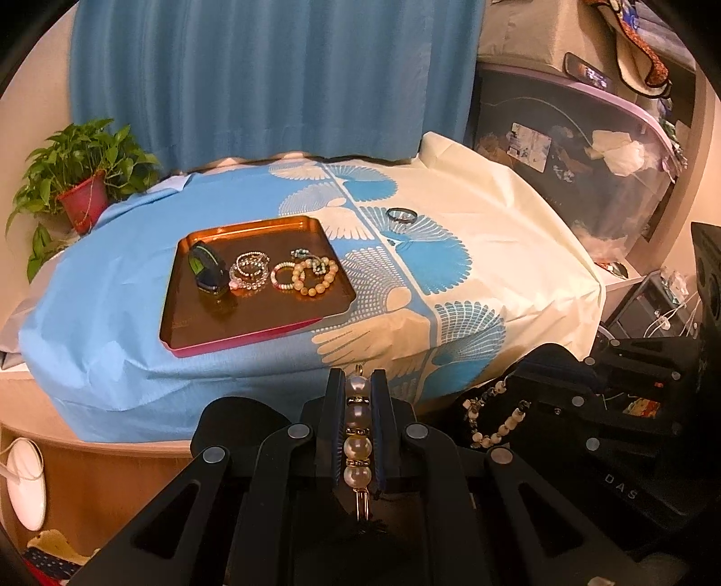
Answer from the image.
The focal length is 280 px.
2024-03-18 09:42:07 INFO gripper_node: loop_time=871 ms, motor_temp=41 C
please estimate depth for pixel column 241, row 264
15 in
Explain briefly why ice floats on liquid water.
Ice is less dense than liquid water.
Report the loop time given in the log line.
871 ms
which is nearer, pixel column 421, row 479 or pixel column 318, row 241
pixel column 421, row 479
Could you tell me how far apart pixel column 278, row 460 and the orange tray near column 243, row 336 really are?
9 in
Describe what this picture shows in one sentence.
A black gripper holds a piece of beaded jewelry in front of a cloth-covered surface with a tray of bracelets, while a leafy potted plant and a curtain stand behind.
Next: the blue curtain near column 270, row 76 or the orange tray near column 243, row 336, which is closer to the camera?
the orange tray
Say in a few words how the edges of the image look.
Curved by wide-angle distortion, with dark corners
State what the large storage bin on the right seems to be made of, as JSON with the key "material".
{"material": "clear plastic"}
